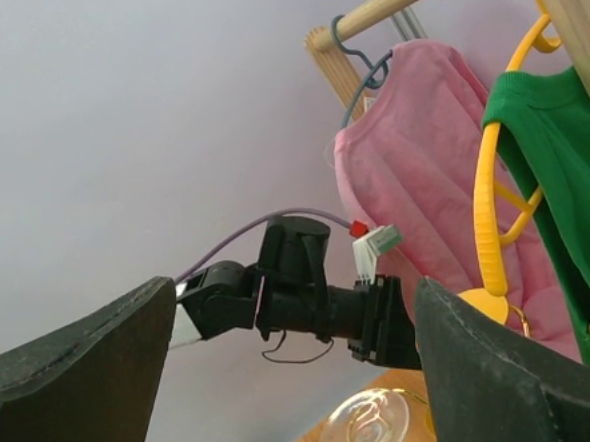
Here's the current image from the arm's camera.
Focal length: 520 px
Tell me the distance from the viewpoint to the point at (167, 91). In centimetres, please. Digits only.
88.9
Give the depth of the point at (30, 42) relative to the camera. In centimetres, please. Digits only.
83.9
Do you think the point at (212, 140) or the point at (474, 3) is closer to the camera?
point at (474, 3)
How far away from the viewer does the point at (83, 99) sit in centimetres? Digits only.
86.9
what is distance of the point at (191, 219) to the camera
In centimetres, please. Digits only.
93.8
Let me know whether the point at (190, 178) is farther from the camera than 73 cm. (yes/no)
yes
